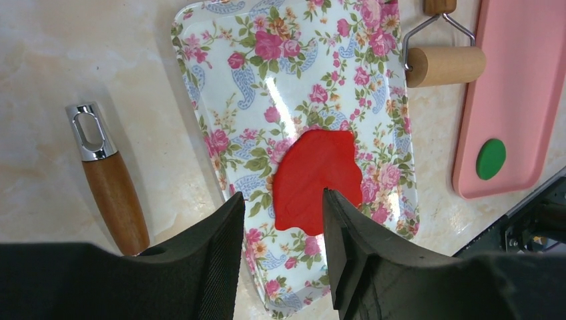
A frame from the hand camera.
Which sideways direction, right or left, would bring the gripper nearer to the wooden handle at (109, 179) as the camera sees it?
left

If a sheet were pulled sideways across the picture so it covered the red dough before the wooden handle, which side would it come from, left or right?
right

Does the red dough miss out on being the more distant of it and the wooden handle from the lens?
no

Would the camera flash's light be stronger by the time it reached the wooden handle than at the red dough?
yes

